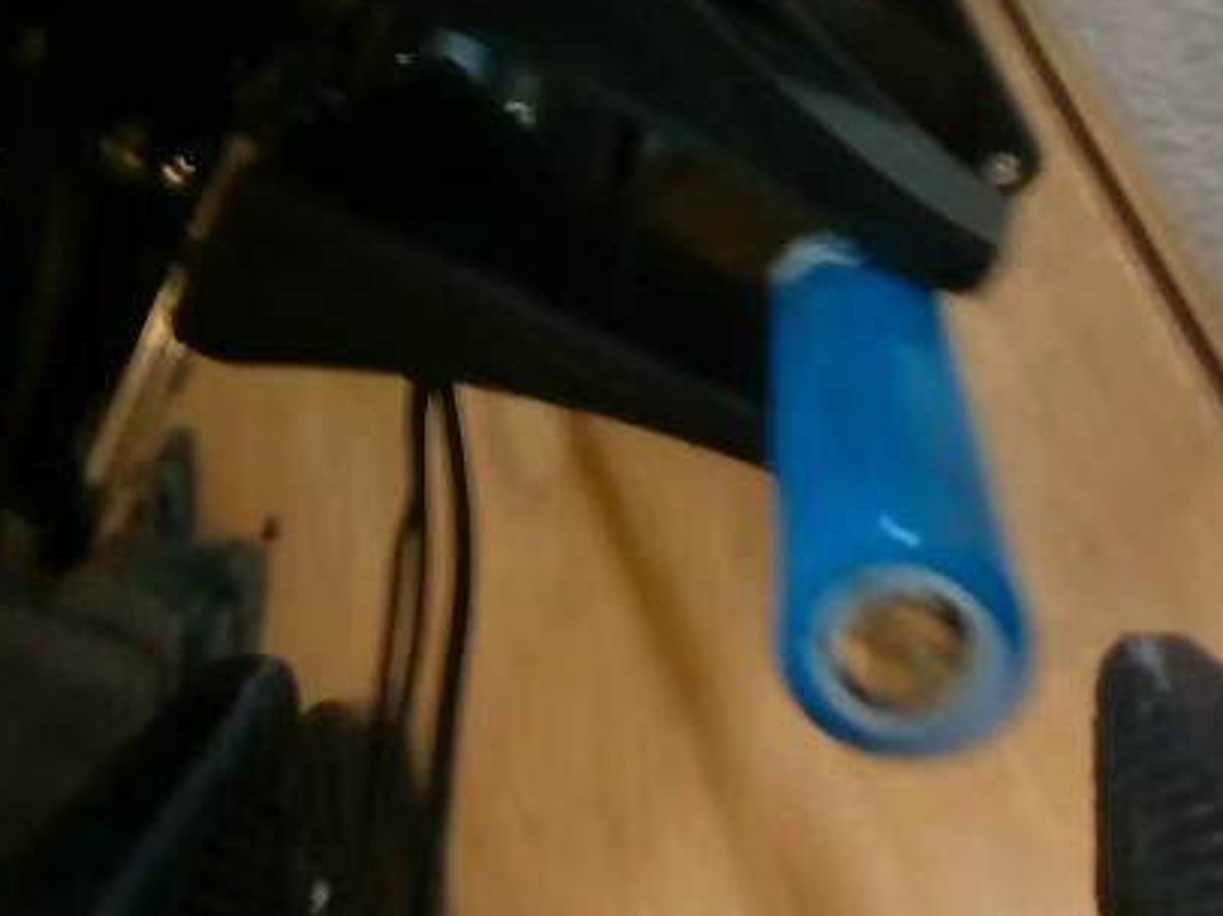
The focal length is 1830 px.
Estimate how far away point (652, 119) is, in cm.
17.4
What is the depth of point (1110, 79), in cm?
43.1
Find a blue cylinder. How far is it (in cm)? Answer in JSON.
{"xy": [905, 640], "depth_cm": 13.4}
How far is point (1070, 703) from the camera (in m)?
0.404
